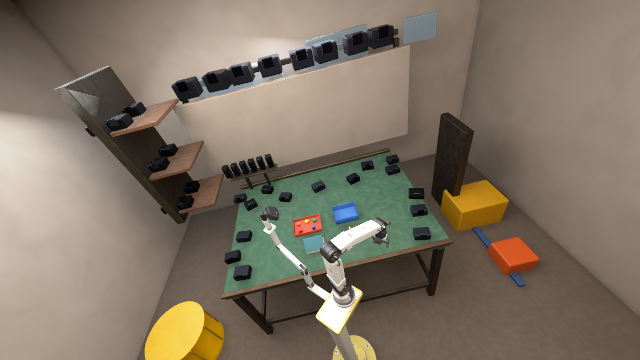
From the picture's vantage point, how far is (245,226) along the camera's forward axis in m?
2.228

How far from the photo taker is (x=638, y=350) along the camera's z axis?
169.6 centimetres

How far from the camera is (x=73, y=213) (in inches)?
83.63

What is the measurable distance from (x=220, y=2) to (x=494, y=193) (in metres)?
3.336

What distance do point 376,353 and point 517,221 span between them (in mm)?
2052

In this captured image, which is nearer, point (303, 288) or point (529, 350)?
point (529, 350)

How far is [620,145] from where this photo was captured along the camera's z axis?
1681 millimetres

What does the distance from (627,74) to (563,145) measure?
2.149ft

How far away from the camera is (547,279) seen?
2.143m

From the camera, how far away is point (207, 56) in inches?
99.33

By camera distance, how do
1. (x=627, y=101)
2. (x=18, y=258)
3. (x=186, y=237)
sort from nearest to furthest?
(x=627, y=101) → (x=18, y=258) → (x=186, y=237)

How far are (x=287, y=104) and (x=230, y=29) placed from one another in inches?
37.43

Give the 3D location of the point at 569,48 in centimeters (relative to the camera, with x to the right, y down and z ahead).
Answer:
(191.5, -100.9, 184.1)

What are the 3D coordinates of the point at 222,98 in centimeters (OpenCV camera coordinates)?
(-92.2, -77.1, 226.8)

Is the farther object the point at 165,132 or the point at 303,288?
the point at 165,132

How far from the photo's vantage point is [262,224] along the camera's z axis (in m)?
2.202

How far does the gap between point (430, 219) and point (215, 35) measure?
2.663 meters

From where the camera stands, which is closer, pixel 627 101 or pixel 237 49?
pixel 627 101

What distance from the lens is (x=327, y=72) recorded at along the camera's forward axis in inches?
88.69

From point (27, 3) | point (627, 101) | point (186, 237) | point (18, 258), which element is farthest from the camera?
point (186, 237)

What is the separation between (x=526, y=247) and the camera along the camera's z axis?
221.4cm

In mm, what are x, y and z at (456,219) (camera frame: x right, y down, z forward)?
(1474, 427, 2590)

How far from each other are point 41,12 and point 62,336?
275.4cm
